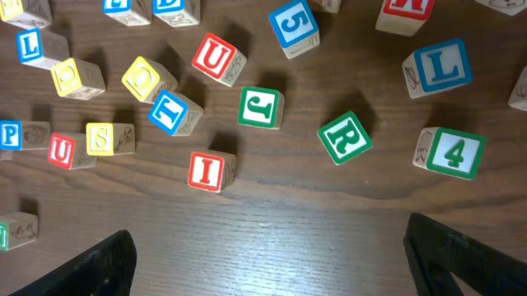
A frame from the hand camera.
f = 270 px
I need to point straight at the wooden cube at (x=220, y=61). How much left/right, how much up/down? -> 34 mm to the left, 45 mm up
With depth held fixed, what translation aligns the gripper with the block at (x=436, y=67)? -> 117 mm to the right, 46 mm up
Tell me how far into the scene the yellow-topped cube at (x=146, y=78) sits, measured from the camera. -> 231 mm
How far must you still advance to be level with the block at (x=436, y=67)? -> 113 mm
